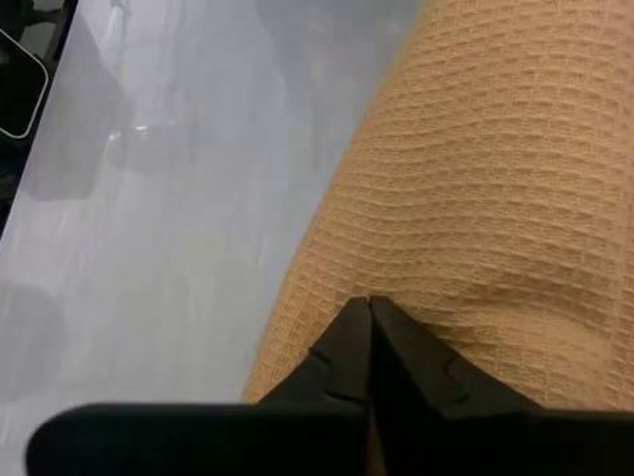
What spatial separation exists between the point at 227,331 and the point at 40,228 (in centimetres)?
8.7

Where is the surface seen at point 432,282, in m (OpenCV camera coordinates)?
(0.030, 0.012, 0.111)

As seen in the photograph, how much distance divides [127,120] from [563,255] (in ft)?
0.52

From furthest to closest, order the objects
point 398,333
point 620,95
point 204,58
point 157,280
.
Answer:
point 204,58 > point 157,280 > point 620,95 > point 398,333

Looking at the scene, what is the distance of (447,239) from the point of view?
112mm

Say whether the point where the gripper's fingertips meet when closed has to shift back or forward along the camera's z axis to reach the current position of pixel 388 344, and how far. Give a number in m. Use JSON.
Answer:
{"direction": "back", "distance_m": 0.028}

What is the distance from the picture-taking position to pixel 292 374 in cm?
6.6

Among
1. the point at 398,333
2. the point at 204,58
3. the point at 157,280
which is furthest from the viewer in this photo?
the point at 204,58

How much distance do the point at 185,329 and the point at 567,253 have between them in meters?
0.11

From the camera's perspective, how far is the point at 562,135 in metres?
0.10

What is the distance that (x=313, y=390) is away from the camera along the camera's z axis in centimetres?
6.1

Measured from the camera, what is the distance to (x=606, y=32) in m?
0.11

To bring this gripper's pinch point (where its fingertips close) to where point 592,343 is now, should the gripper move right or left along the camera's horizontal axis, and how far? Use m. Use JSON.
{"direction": "right", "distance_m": 0.052}

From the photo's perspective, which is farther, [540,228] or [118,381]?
[118,381]

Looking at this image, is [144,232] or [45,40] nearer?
[144,232]

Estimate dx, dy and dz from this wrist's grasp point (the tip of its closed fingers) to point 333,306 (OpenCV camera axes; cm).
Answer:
(-1.0, 0.0, 1.1)

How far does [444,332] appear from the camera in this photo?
10.7 cm

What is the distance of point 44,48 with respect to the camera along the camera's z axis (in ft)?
0.66

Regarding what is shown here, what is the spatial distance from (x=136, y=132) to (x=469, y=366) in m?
0.15

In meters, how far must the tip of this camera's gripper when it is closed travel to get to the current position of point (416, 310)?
0.01

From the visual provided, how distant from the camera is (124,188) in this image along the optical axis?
0.16m

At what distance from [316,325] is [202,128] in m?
0.09

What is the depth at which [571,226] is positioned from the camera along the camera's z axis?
100 mm

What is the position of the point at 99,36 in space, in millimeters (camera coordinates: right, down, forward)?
(-97, -90, 193)

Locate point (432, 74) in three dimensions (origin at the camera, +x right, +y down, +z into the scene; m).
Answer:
(0.034, -0.047, 0.123)

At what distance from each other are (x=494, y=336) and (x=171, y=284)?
9.6 centimetres

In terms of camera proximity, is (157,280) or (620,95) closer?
(620,95)
